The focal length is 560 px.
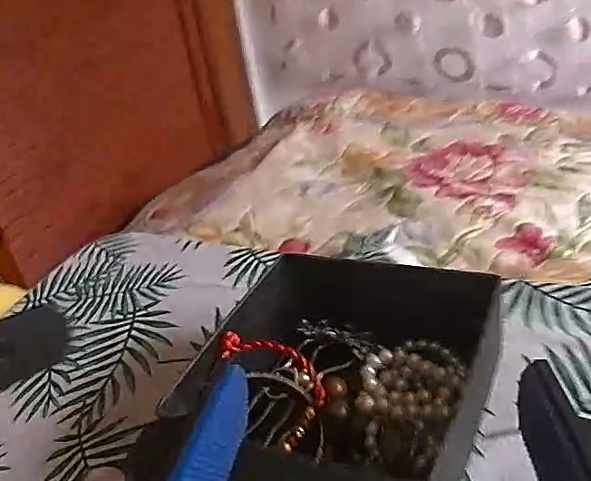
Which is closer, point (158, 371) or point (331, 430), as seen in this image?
point (331, 430)

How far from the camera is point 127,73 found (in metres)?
1.163

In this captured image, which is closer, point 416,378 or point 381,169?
point 416,378

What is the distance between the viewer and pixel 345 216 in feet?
3.323

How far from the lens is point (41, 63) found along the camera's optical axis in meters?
0.959

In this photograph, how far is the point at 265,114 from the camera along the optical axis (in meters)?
2.502

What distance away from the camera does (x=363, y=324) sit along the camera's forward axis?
0.313 metres

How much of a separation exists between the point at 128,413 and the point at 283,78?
2.194m

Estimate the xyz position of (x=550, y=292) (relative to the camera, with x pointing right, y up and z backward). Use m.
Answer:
(0.159, -0.034, -0.324)

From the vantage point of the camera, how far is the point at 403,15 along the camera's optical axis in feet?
6.472

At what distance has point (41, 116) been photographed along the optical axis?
97.7 centimetres

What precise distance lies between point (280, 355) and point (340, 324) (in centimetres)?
4.0

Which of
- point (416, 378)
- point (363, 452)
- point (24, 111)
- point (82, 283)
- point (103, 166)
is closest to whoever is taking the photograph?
point (363, 452)

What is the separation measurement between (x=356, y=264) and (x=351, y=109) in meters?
1.171

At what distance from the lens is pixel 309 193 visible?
1098mm

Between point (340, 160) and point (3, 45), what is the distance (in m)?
0.748

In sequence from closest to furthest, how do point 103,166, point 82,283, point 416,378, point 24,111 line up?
point 416,378 → point 82,283 → point 24,111 → point 103,166

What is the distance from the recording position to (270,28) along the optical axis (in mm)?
2260

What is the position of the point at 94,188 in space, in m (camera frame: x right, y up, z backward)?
(-0.424, 0.106, -1.118)

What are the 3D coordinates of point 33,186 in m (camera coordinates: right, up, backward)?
(-0.503, 0.099, -0.980)

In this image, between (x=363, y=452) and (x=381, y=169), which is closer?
(x=363, y=452)

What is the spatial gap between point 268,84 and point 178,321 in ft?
7.061

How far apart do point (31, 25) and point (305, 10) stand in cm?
144.2
